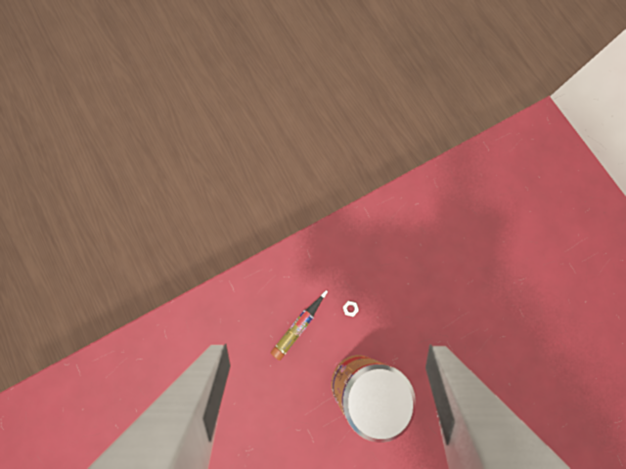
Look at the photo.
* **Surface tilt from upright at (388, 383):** 90°
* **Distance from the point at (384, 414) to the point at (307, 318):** 15.1cm
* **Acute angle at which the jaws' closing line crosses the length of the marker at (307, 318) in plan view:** 52°
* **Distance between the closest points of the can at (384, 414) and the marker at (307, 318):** 5.7cm
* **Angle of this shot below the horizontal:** 77°
